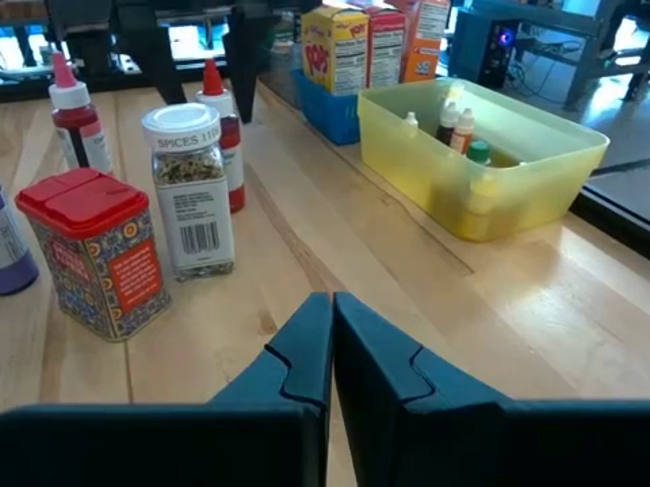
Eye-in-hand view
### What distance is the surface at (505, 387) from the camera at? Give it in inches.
9.4 inches

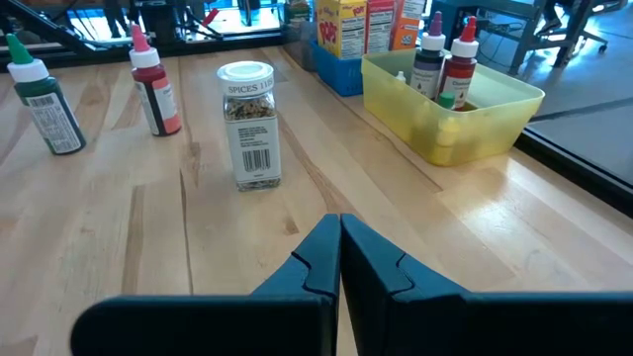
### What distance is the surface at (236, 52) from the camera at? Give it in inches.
25.3 inches

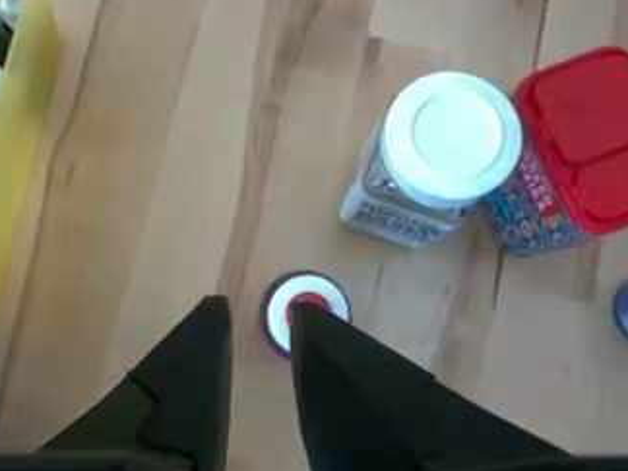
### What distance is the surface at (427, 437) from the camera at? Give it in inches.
2.6 inches

